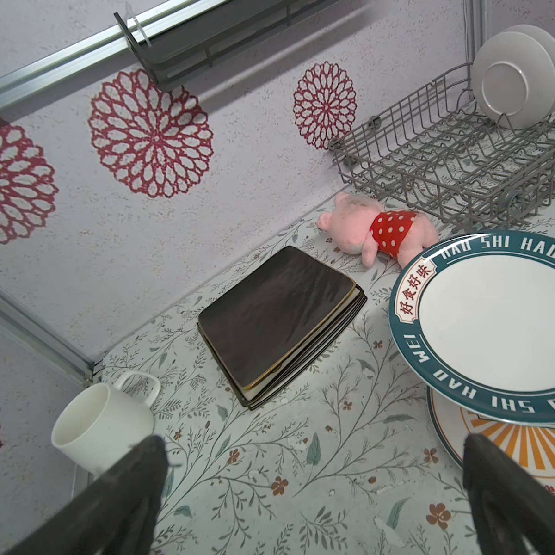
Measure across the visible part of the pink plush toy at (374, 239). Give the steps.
Actual span ≈ 9.2 cm
Opposite edges: (367, 267), (383, 210)
Span in the image = √((383 - 367)² + (267 - 210)²) = 59 px
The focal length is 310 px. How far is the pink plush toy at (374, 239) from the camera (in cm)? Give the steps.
Distance from the camera = focal length × actual span / span in the image = 310 × 9.2 / 59 = 48.3 cm
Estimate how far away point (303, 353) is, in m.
0.404
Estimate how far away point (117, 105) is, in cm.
54.1
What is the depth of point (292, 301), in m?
0.461
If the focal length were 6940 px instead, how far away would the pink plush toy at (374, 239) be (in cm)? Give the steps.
Distance from the camera = focal length × actual span / span in the image = 6940 × 9.2 / 59 = 1082.2 cm
